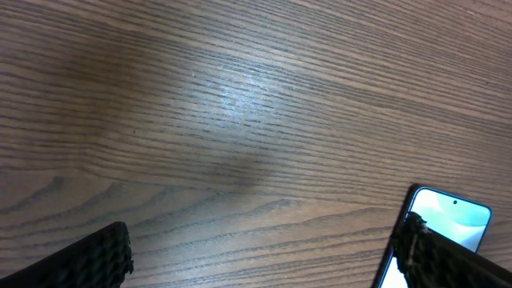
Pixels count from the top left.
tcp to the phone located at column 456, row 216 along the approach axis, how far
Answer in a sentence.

Ignoring sideways offset, the phone located at column 456, row 216 is ahead of the fingertips along the gripper's pointing direction by 4.4 inches.

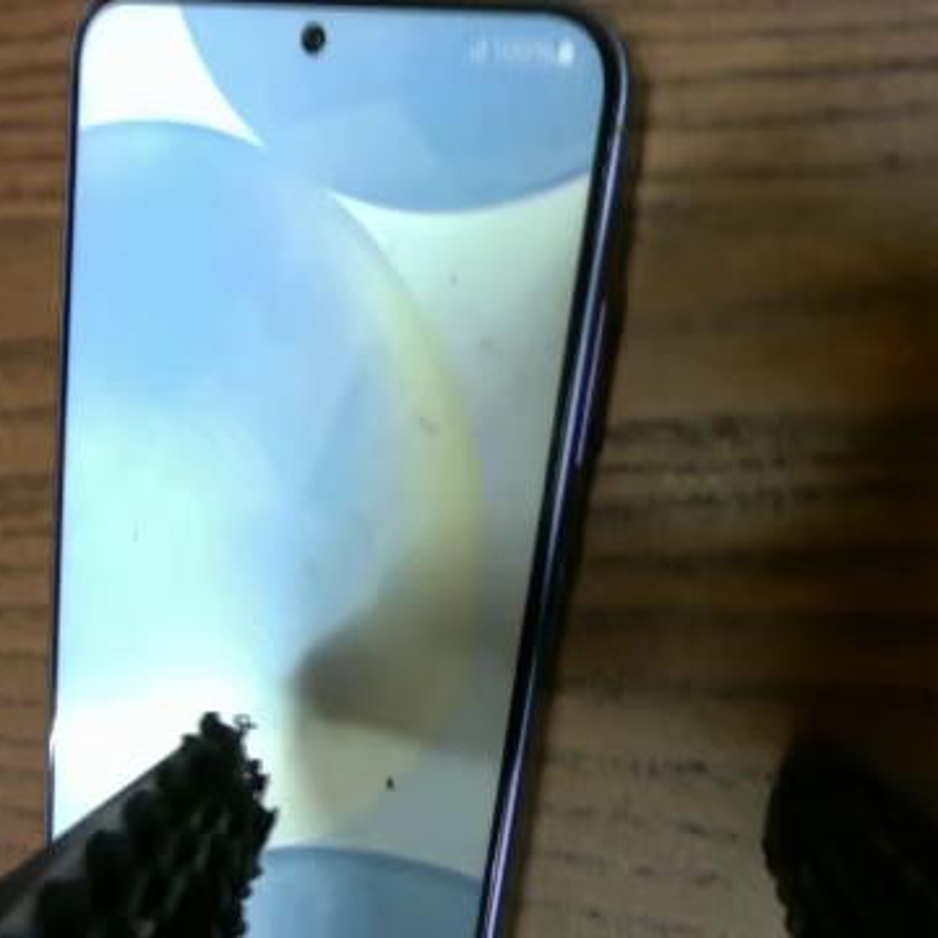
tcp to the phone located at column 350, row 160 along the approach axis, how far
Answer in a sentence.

Ignoring sideways offset, the phone located at column 350, row 160 is ahead of the fingertips along the gripper's pointing direction by 1.2 inches.

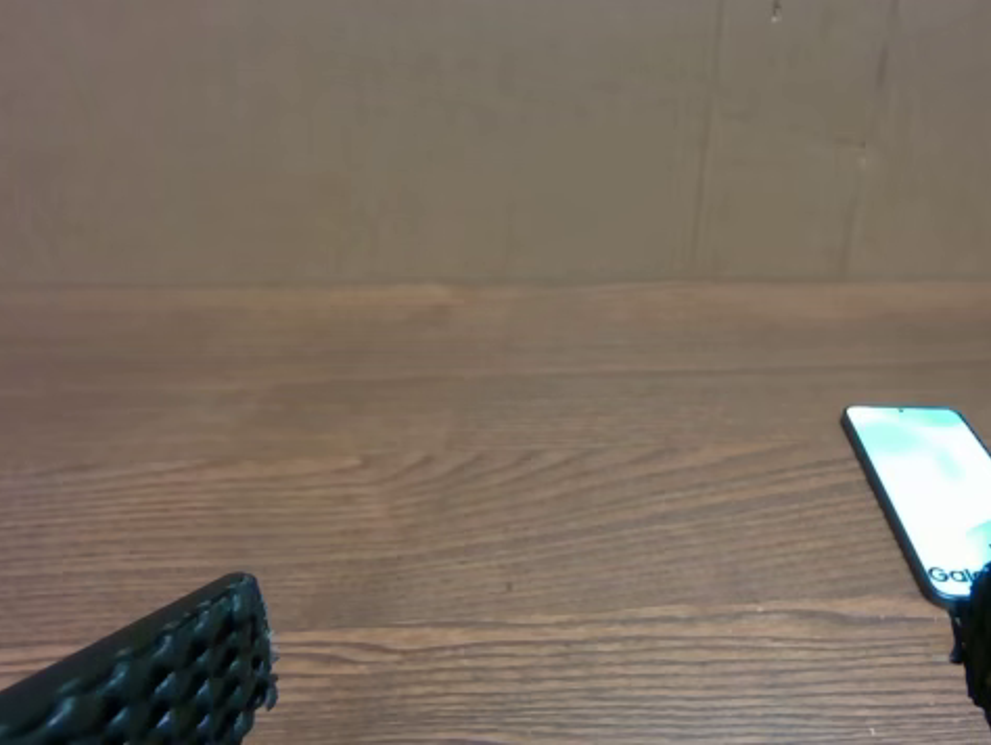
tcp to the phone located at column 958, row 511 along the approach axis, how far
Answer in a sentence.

Ignoring sideways offset, the phone located at column 958, row 511 is ahead of the fingertips along the gripper's pointing direction by 8.5 inches.

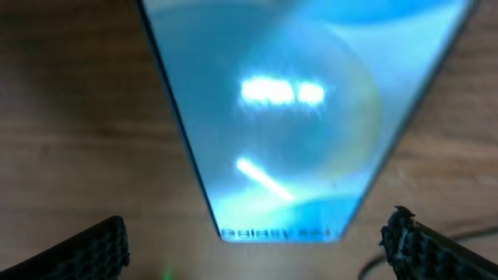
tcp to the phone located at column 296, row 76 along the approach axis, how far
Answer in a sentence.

Ignoring sideways offset, the phone located at column 296, row 76 is ahead of the fingertips along the gripper's pointing direction by 0.3 inches.

